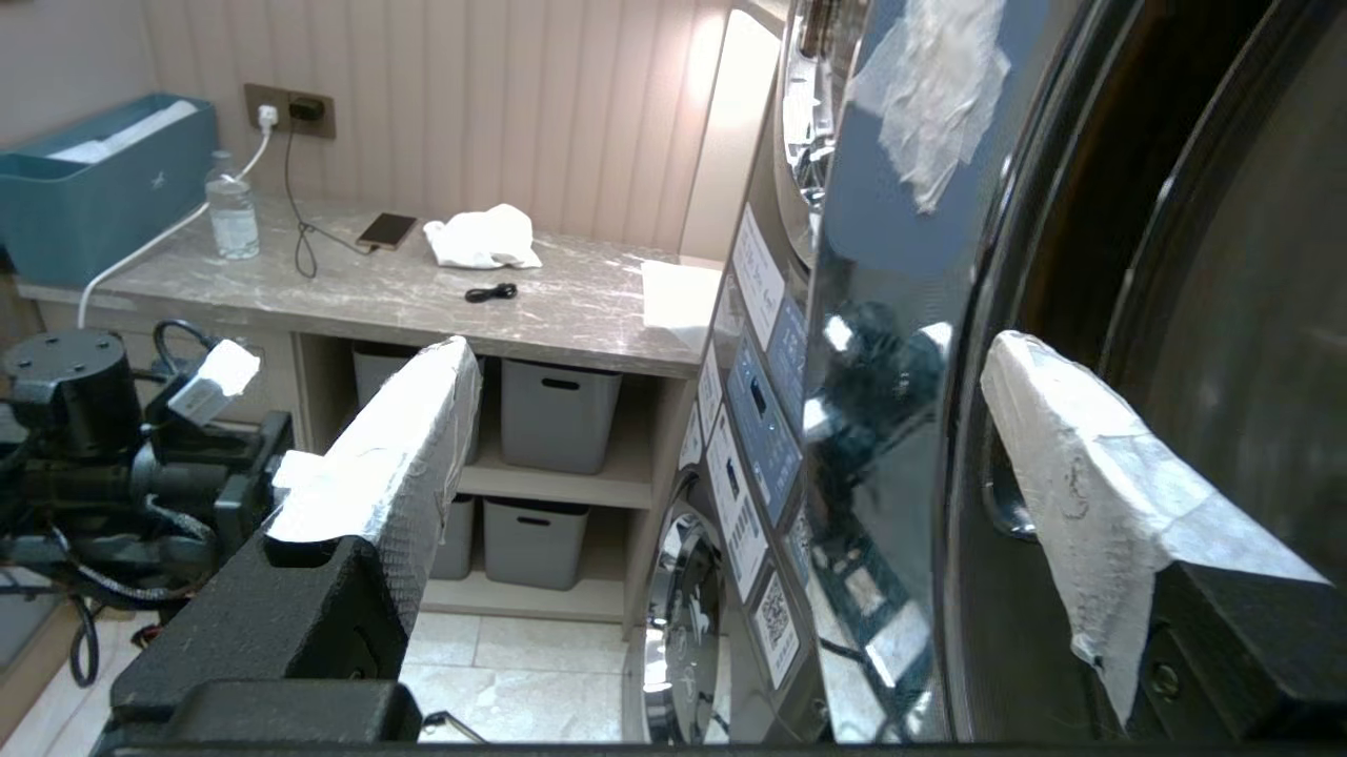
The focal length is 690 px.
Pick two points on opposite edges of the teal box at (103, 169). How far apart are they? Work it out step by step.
Physical size ≈ 25.1 cm
Edges: (84, 119), (135, 249)
Size in the image = √((135 − 84)² + (249 − 119)²) = 140 px
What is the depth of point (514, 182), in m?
1.537
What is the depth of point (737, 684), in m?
0.851
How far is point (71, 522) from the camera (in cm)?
45.4
